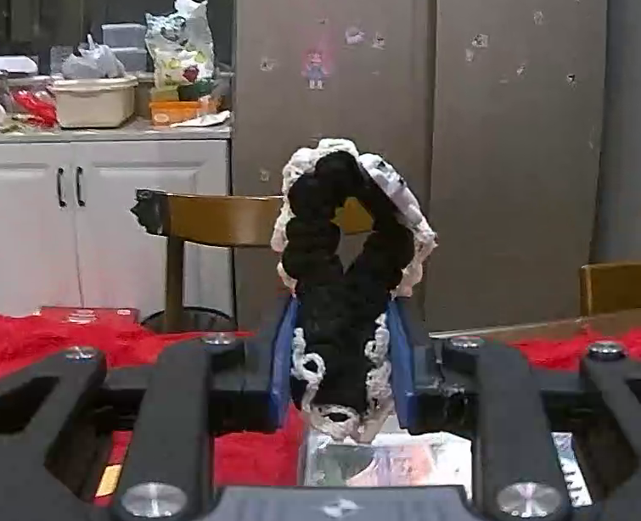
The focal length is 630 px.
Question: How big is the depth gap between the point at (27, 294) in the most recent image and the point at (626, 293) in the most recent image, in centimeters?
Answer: 106 centimeters

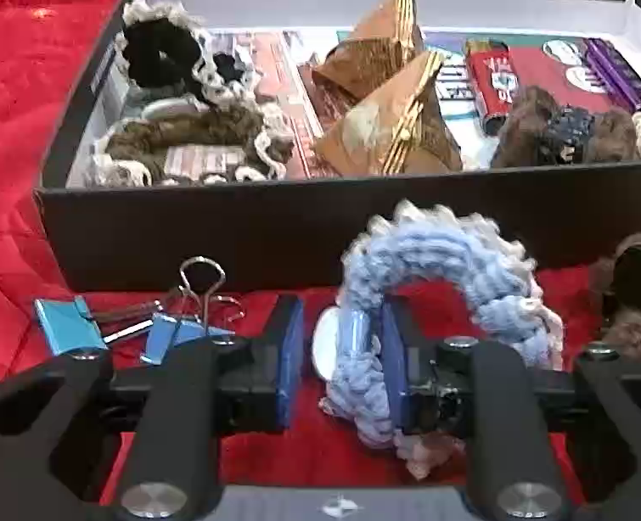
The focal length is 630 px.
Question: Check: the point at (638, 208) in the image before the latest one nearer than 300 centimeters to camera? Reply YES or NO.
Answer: YES

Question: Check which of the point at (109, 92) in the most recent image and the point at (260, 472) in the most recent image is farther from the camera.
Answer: The point at (109, 92) in the most recent image

